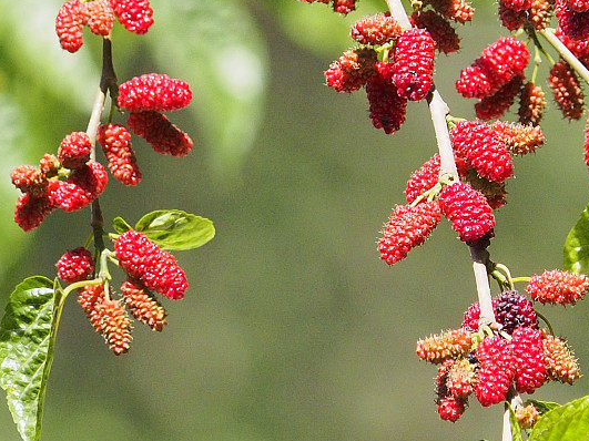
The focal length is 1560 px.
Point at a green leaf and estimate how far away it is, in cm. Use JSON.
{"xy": [29, 351], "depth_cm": 45.3}
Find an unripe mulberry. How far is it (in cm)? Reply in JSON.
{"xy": [153, 93], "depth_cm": 47.0}
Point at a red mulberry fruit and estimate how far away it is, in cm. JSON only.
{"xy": [150, 265], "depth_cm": 45.9}
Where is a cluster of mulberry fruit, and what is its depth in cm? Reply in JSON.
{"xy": [503, 349], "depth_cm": 40.7}
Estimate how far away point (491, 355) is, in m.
0.406
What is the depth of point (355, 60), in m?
0.462
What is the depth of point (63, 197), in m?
0.453
